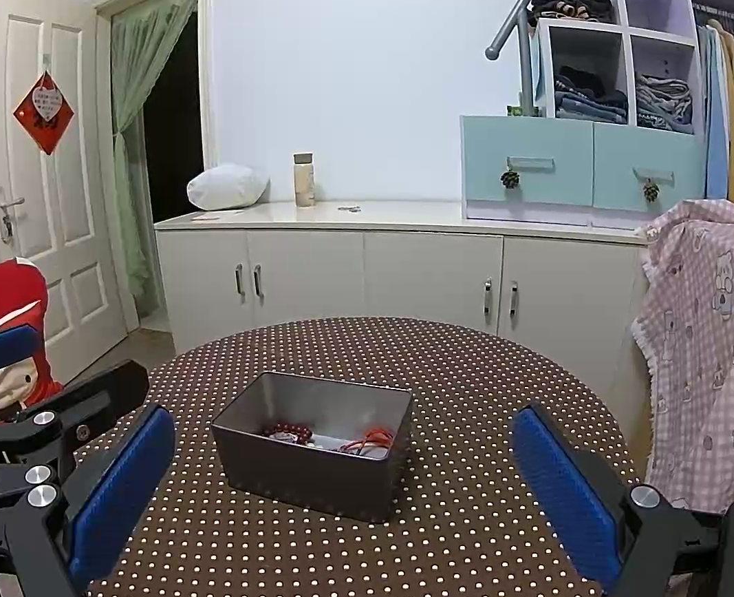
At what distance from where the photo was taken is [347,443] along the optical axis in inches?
14.89

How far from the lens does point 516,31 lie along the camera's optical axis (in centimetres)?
113.2

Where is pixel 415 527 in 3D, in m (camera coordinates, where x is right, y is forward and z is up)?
(0.038, 0.282, -0.169)

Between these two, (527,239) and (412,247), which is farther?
(412,247)

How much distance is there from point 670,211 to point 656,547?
113.9 centimetres

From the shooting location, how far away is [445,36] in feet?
4.194

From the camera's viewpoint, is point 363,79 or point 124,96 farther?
point 124,96

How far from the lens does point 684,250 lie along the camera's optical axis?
2.691 ft

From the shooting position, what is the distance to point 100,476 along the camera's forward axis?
0.233 ft

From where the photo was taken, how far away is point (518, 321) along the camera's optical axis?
42.98 inches

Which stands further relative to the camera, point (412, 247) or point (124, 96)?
point (124, 96)

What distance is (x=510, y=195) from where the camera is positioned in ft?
3.576

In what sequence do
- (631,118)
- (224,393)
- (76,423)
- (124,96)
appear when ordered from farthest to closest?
(124,96) > (631,118) > (224,393) > (76,423)

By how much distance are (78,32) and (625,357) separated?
2768 mm

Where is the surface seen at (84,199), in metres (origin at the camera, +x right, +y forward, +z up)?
(-1.472, 1.822, 0.516)

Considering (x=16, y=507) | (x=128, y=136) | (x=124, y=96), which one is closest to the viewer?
(x=16, y=507)

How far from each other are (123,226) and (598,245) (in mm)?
2366

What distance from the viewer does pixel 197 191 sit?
4.937 ft

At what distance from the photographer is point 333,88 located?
1464 mm

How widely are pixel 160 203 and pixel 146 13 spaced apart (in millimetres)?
1188

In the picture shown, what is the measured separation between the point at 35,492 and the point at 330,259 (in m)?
1.145

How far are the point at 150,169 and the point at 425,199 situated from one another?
183.4 cm

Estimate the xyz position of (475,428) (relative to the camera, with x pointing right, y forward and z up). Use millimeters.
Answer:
(106, 394, -127)
